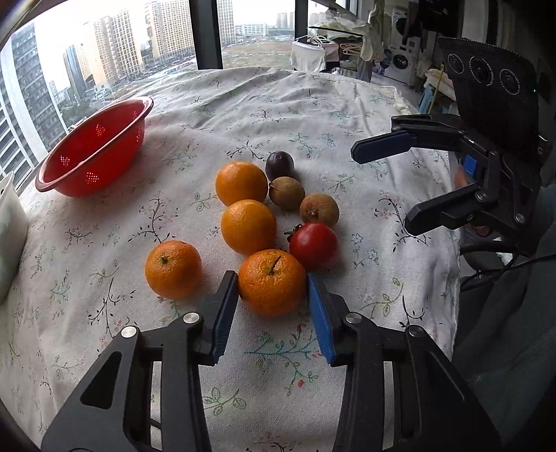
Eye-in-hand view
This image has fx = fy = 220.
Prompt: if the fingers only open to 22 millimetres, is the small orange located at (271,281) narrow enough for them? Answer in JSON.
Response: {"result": false}

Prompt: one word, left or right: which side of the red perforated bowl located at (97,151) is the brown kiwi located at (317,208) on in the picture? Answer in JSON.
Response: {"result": "right"}

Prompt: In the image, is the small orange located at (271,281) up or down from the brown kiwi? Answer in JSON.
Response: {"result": "down"}

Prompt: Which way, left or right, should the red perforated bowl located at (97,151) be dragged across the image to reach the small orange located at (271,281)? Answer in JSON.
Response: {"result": "right"}

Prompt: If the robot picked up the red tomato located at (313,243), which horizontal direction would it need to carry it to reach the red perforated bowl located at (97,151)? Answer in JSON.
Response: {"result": "left"}

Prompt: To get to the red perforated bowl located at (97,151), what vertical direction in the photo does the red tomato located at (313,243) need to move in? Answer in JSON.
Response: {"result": "up"}

